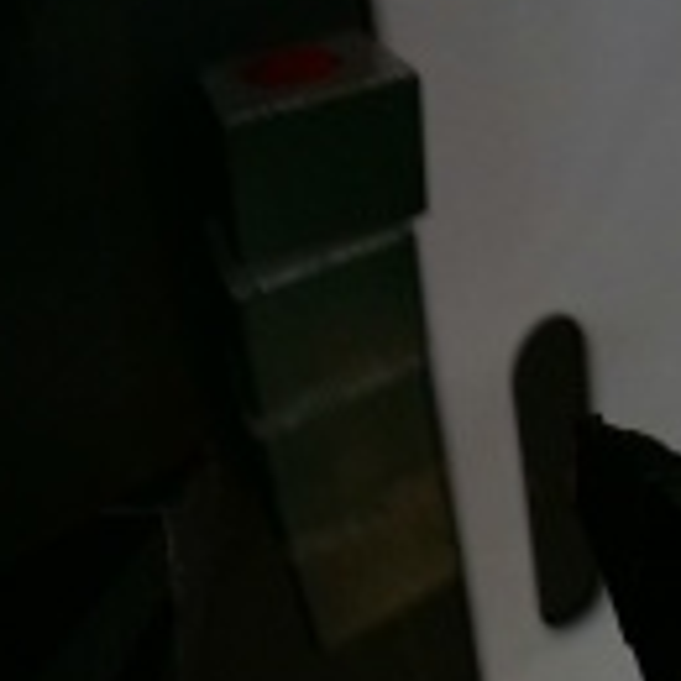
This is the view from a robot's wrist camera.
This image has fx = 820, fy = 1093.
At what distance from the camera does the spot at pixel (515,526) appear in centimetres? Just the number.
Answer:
25.0
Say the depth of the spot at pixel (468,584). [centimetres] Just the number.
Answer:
25.1
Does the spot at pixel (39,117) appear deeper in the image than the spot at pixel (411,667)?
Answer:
no
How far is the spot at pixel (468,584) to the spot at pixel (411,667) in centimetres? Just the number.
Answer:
2.6
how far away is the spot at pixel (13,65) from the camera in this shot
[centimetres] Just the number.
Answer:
16.7
